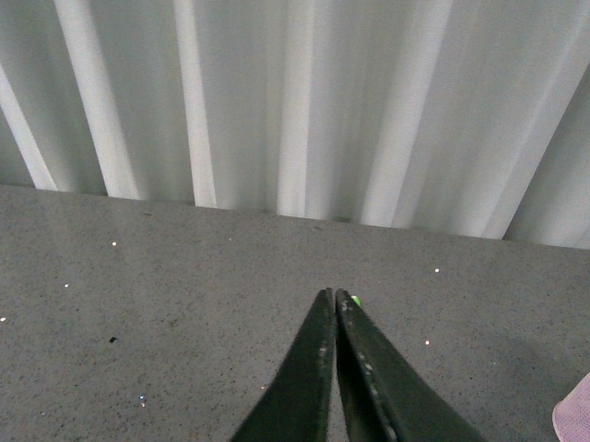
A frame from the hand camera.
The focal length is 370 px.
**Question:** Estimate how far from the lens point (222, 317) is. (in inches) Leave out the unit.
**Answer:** 17.4

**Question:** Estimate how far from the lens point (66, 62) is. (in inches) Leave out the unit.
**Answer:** 21.7

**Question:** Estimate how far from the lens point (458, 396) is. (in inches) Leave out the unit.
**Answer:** 14.6

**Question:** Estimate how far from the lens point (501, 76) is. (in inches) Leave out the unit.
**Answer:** 19.4

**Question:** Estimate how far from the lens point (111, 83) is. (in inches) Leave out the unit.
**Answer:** 21.1

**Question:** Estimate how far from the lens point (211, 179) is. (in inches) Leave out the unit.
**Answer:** 23.5

